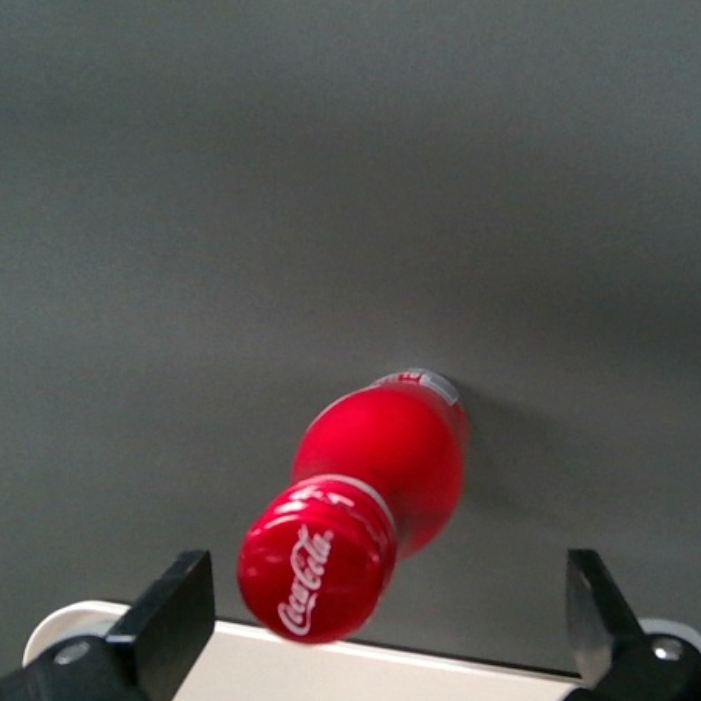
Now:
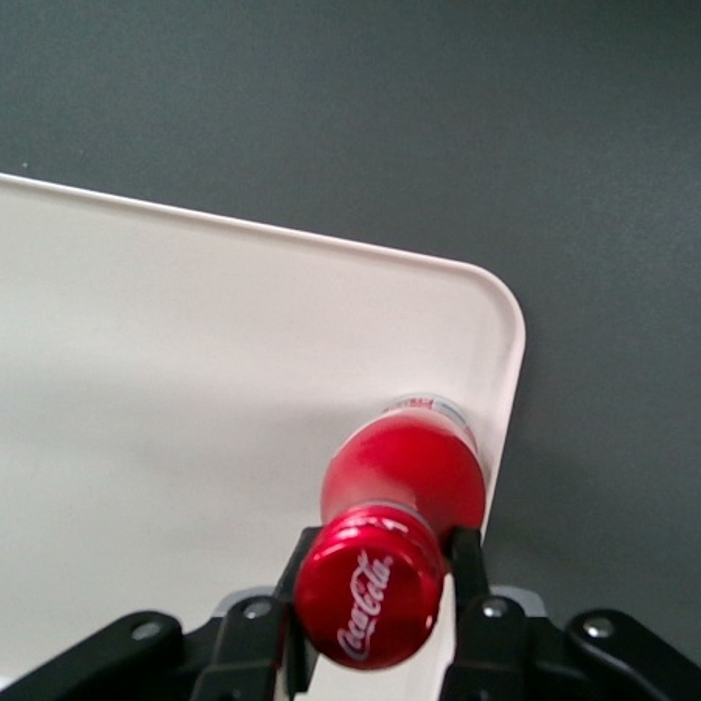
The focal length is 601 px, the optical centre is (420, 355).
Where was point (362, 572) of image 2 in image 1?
moved
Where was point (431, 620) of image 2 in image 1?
on the gripper
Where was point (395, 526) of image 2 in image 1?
moved
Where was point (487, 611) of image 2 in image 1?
on the gripper
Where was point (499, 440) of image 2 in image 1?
out of view
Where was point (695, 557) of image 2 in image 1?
out of view
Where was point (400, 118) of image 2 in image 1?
[641, 545]
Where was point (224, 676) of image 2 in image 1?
on the gripper
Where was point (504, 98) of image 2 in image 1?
out of view
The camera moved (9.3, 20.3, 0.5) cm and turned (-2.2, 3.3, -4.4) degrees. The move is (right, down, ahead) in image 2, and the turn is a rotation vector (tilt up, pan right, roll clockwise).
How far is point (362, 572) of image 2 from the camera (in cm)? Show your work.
In image 1: it moved, so can't triangulate
Depth by eye ~ 11.1 cm
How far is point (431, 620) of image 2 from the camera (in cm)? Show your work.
In image 1: it moves with the camera, so can't triangulate
Depth by eye ~ 11.4 cm
